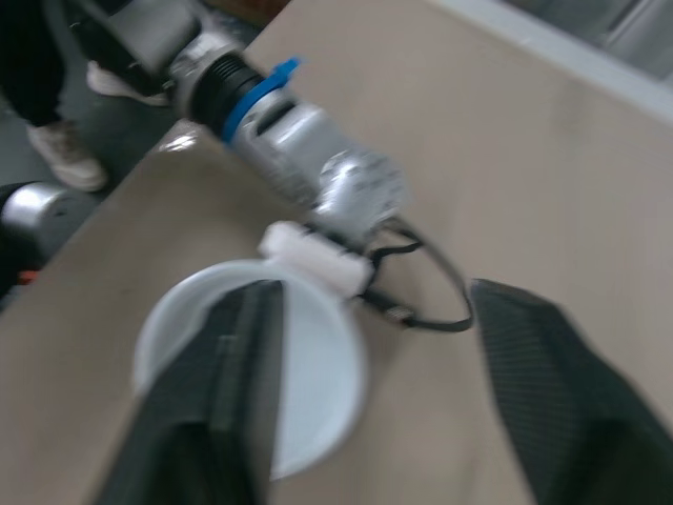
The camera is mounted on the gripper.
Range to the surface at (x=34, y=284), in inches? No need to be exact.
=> I'd estimate 10 in.
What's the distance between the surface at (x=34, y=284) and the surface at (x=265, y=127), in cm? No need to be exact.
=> Somewhere around 17 cm.
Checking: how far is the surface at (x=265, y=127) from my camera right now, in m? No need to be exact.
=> Looks like 0.26 m.
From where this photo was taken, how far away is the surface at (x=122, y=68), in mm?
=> The camera is 278 mm from the surface at (x=122, y=68).
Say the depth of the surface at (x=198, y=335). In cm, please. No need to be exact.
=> Depth: 7 cm.
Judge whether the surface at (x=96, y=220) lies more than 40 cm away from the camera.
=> no
